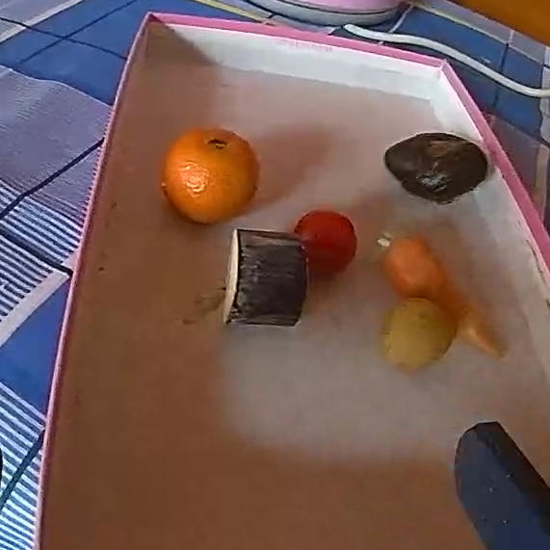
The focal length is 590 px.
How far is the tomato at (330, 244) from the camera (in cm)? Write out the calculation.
Actual size ≈ 2.6 cm
Endpoints: (316, 209), (341, 272)
Size in pixels = √((341 - 316)² + (272 - 209)²) = 68 px
Depth = focal length × actual size / size in pixels = 590 × 2.6 / 68 = 22.6 cm
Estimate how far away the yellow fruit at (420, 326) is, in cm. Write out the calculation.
Actual size ≈ 2.6 cm
Endpoints: (396, 366), (435, 304)
Size in pixels = √((435 - 396)² + (366 - 304)²) = 73 px
Depth = focal length × actual size / size in pixels = 590 × 2.6 / 73 = 21.0 cm
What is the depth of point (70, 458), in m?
0.163
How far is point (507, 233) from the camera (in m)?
0.258
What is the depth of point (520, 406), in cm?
20.2
